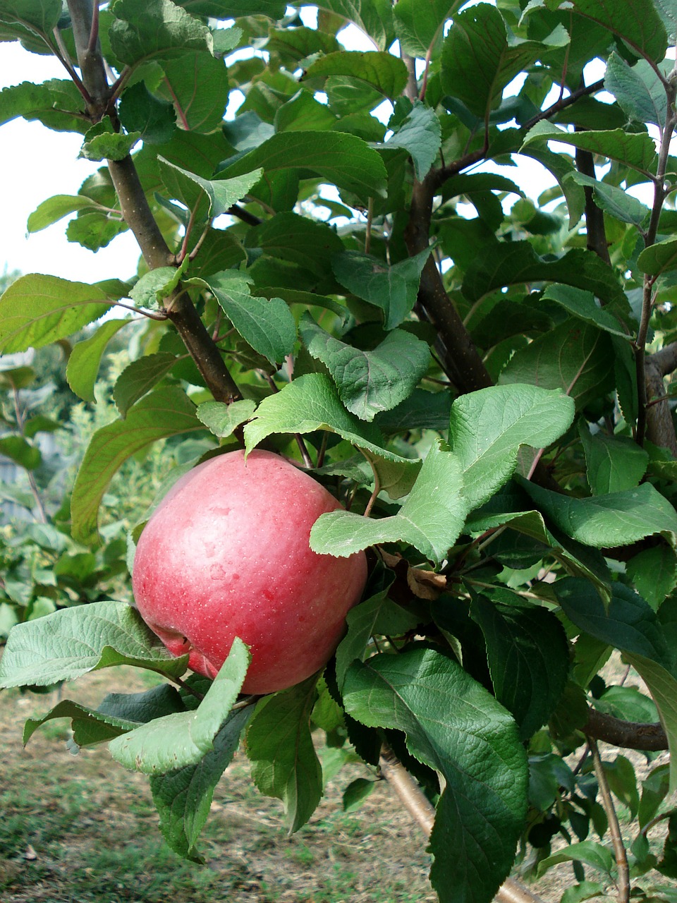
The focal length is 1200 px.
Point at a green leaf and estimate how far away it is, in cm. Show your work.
Pixel: (312, 416)
Edge pixels: (259, 405), (407, 460)
Span in pixels = √((407 − 259)² + (460 − 405)²) = 158 px
True span ≈ 5.5 cm
Distance from the camera = focal length × true span ÷ span in pixels = 1200 × 5.5 ÷ 158 = 41.8 cm
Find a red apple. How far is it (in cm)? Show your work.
Pixel: (245, 570)
Edge pixels: (190, 470), (305, 678)
Span in pixels = √((305 − 190)² + (678 − 470)²) = 238 px
True span ≈ 8.3 cm
Distance from the camera = focal length × true span ÷ span in pixels = 1200 × 8.3 ÷ 238 = 41.8 cm
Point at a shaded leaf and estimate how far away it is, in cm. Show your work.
Pixel: (319, 159)
Edge pixels: (228, 166), (384, 168)
Span in pixels = √((384 − 228)² + (168 − 166)²) = 156 px
True span ≈ 6.1 cm
Distance from the camera = focal length × true span ÷ span in pixels = 1200 × 6.1 ÷ 156 = 46.9 cm
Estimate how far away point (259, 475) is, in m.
0.436
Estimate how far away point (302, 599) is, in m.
0.415
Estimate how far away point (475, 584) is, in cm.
46.3
